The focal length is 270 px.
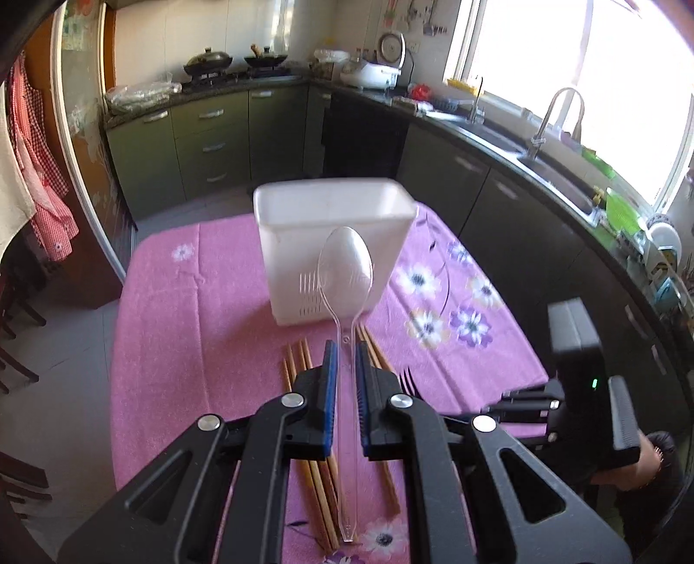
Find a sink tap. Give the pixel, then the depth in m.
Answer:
[538, 137], 0.785 m

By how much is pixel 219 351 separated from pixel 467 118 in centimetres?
143.9

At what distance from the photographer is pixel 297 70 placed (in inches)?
59.18

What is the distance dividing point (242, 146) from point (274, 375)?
1.612 meters

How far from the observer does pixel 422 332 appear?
0.334 meters

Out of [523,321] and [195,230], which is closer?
[195,230]

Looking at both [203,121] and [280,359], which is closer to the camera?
[280,359]

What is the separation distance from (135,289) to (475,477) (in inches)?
17.27

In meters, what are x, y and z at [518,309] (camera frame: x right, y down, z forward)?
(0.639, 0.091, 0.827)

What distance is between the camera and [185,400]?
0.772 feet

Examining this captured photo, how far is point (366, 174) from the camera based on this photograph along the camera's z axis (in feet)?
4.192

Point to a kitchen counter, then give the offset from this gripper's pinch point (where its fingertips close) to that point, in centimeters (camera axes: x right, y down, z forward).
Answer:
(499, 135), offset (75.4, -75.9, 86.0)

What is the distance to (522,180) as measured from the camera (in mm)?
644

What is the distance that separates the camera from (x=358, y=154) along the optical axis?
1.250 m

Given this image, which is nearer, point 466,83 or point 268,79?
point 466,83

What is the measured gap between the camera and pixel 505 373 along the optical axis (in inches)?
12.02

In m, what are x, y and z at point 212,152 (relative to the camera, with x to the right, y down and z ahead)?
(-0.805, -0.805, 1.345)

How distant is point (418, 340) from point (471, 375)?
0.283ft

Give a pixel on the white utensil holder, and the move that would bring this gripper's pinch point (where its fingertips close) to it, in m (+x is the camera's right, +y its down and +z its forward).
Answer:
(295,253), offset (-0.041, -0.061, 0.092)

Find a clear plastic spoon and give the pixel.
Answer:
(345,277)

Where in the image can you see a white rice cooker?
[377,69]

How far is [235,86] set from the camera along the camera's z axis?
1105mm
